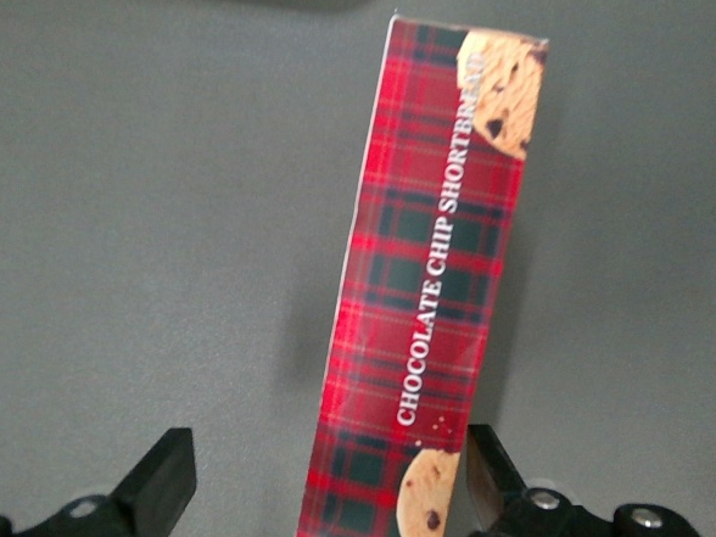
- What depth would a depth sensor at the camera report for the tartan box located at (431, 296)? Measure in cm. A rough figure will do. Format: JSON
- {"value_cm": 11}
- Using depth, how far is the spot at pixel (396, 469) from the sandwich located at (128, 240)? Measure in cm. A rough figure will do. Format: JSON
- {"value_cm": null}
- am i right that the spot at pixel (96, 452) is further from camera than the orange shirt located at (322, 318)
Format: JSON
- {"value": null}
